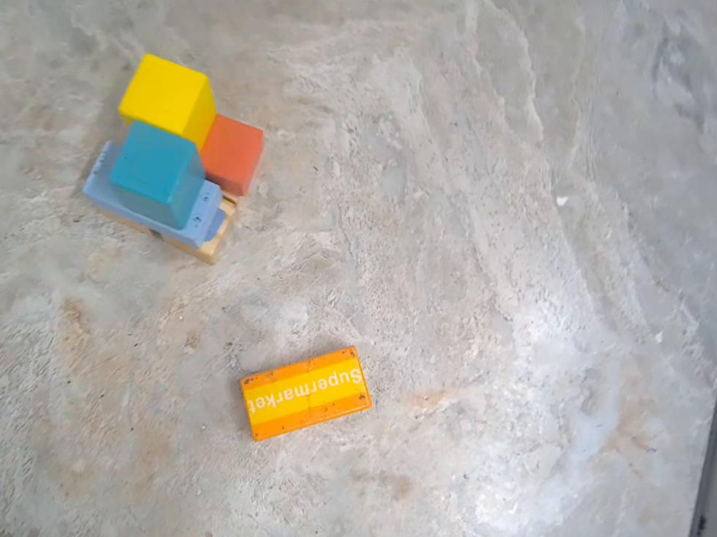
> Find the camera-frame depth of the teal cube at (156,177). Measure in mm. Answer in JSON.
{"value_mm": 213}
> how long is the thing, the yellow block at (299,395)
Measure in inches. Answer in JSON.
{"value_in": 2}
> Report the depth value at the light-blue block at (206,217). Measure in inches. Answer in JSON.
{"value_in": 9}
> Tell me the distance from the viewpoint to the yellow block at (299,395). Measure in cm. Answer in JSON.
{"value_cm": 23}
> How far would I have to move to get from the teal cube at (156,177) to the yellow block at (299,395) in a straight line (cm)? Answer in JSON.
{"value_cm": 11}
